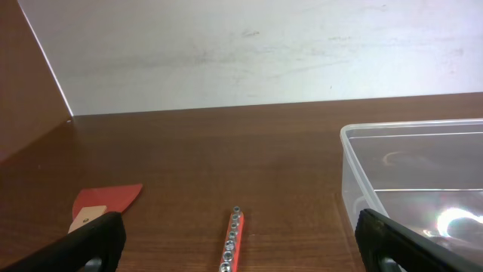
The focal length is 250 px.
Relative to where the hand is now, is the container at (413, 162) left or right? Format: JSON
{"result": "right"}
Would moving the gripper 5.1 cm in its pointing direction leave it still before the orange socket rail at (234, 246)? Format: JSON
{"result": true}
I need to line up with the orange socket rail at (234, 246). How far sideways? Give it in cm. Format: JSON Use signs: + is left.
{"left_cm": 0.8}
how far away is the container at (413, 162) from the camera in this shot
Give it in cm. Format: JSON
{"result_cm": 31.2}
